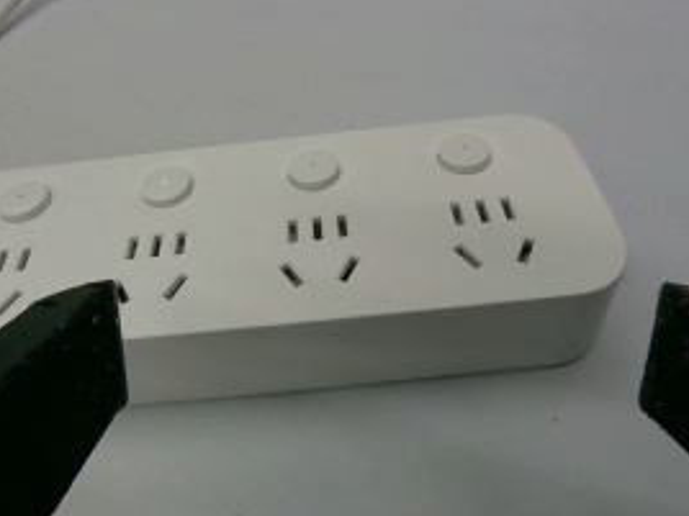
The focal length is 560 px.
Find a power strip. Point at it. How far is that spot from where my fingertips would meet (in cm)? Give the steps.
Where the fingertips would meet: at (372, 288), depth ≈ 11.2 cm
Power strip: at (399, 252), depth ≈ 13.7 cm
Forward = object depth - fingertip depth = 13.7 - 11.2 = 2.5 cm
Right of the fingertips ≈ 0.9 cm
Down from the fingertips ≈ -0.7 cm
Straight-line distance = √(forward² + right² + down²) = √(2.5² + 0.9² + (-0.7)²) = 2.7 cm
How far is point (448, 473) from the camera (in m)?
0.131
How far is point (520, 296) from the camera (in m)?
0.126
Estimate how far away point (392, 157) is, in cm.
15.9
